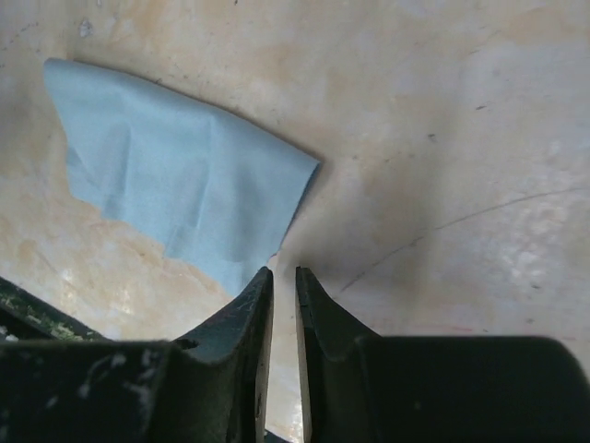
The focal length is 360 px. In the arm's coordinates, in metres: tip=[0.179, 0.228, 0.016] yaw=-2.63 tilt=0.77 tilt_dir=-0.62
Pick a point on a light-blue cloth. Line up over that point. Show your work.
Light-blue cloth: at (169, 163)
Going straight down, the gripper lands at: (291, 269)
Error right in the image ≈ -0.058 m
Error up in the image ≈ 0.043 m
Image right, in the arm's axes = (cos(yaw), sin(yaw)) = (cos(-2.63), sin(-2.63)) = (-0.872, -0.490)
Image up, in the arm's axes = (-sin(yaw), cos(yaw)) = (0.490, -0.872)
Move = error right · image right + error up · image up = -0.058 · (-0.872, -0.490) + 0.043 · (0.490, -0.872) = (0.072, -0.009) m
New position = tip + move = (0.179, 0.228) + (0.072, -0.009) = (0.251, 0.219) m
Distance to move = √(0.072² + (-0.009)²) = 0.073 m
Lined up before moving (within 0.02 m)? 0.073 ≥ 0.02, so no
